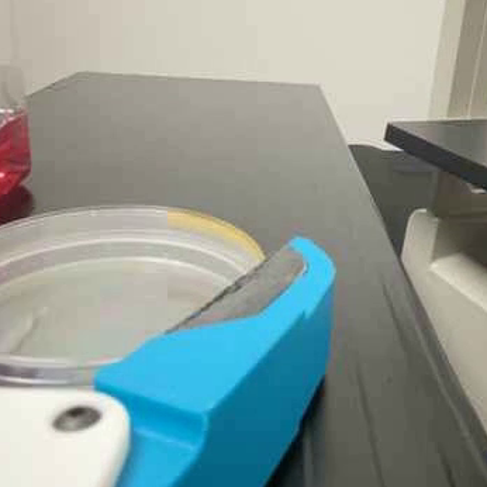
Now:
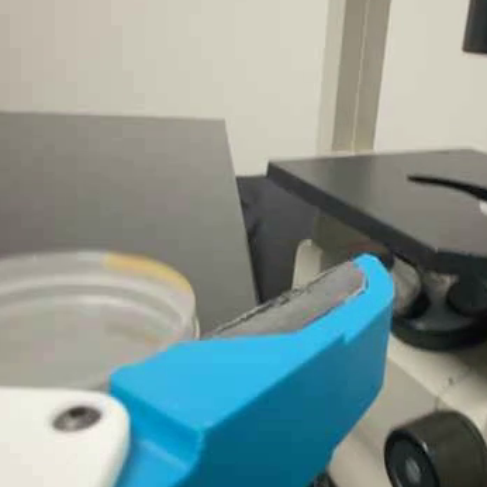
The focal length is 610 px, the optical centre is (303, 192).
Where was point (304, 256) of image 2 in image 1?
[419, 224]
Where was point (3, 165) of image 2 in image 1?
[117, 123]
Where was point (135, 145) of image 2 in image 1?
[238, 108]
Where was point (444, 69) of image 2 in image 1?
out of view
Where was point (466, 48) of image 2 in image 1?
out of view
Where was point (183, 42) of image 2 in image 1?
[269, 9]
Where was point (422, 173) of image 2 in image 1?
out of view
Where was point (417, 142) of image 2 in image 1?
out of view
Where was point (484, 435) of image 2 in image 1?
out of view
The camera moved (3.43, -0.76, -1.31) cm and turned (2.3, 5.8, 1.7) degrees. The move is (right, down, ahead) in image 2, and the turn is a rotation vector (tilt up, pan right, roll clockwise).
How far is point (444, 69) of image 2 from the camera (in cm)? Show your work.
In image 1: out of view, so can't triangulate
Depth ~ 104.0 cm
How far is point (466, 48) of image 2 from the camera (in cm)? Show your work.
In image 1: out of view, so can't triangulate
Depth ~ 32.7 cm
